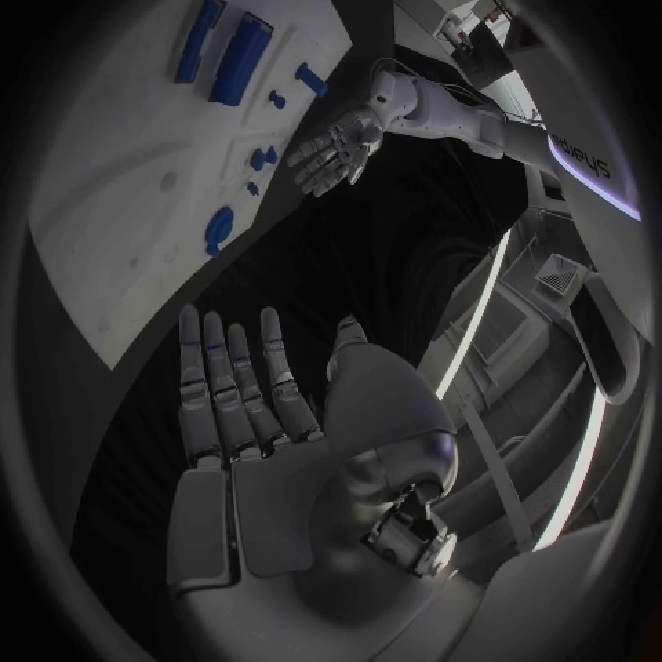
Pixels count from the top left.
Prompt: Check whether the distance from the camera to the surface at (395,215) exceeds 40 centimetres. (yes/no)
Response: yes

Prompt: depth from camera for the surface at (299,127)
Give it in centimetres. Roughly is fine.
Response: 30 centimetres

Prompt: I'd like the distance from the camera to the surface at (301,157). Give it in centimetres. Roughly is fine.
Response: 27 centimetres

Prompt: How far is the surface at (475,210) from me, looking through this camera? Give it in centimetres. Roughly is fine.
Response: 103 centimetres

